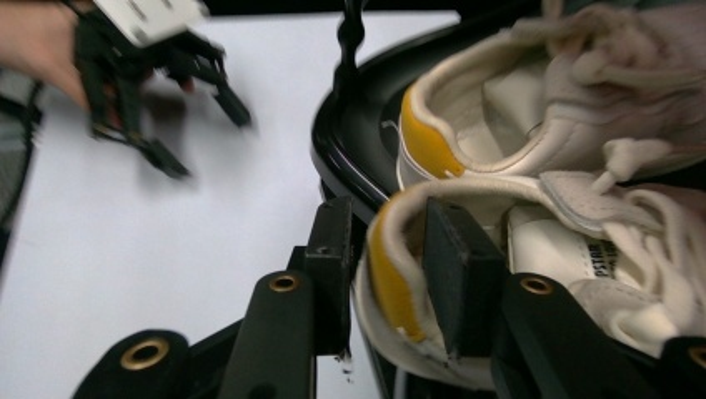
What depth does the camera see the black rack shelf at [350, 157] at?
roughly 215 mm
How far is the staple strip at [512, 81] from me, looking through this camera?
staple strip not found
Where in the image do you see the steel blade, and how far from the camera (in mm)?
can't see any steel blade
